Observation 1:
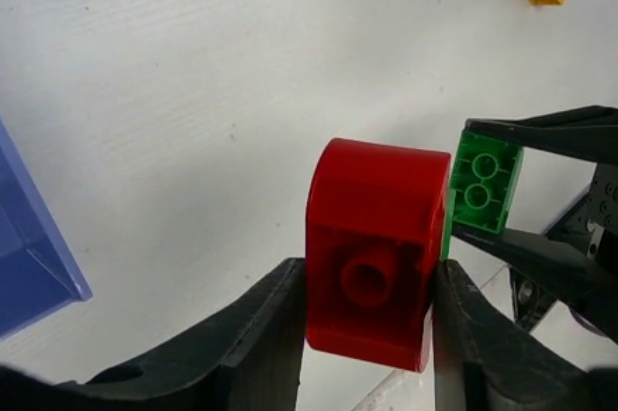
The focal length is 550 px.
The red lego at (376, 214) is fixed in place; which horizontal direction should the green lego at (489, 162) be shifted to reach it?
Left.
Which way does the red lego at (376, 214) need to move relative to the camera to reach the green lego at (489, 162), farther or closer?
Farther.
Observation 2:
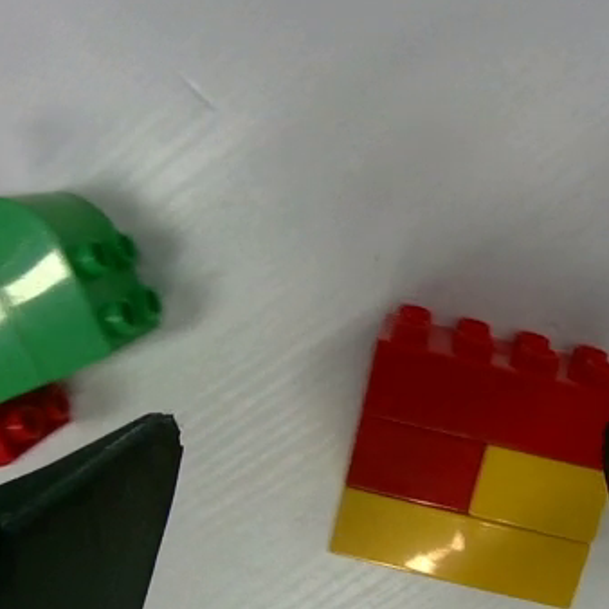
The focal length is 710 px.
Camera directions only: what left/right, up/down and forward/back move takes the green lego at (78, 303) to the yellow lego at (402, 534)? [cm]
7.6 cm right, 5.6 cm down, 0.8 cm forward.
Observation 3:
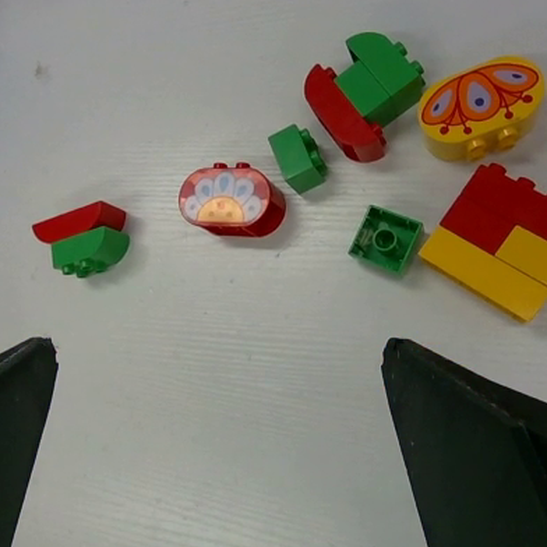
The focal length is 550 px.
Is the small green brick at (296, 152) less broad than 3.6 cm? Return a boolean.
True
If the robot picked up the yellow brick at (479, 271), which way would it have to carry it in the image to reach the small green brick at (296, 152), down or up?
Up.
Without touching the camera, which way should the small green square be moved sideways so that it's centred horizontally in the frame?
Left.
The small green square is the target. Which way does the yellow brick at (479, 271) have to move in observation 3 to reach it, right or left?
Left.
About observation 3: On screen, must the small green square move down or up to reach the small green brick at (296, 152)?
Up.
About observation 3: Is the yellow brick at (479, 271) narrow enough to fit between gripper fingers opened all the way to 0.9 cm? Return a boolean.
False
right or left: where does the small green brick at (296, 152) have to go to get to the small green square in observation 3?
Right.
